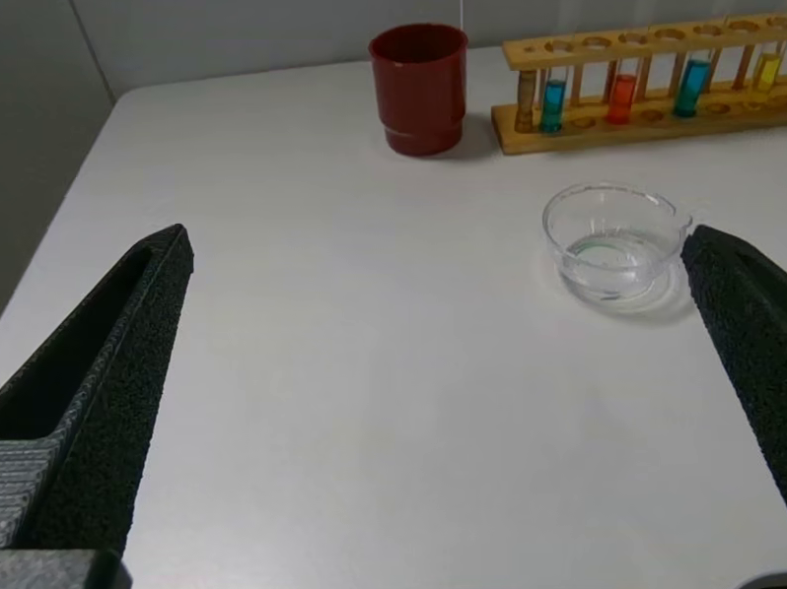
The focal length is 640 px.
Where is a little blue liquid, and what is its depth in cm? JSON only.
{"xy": [555, 89], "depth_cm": 52.0}
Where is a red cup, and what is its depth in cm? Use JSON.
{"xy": [428, 79], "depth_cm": 50.3}
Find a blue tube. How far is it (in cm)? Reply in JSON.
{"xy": [695, 69], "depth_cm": 51.3}
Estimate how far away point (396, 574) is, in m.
0.297
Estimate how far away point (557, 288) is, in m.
0.426
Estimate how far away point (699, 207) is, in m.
0.467
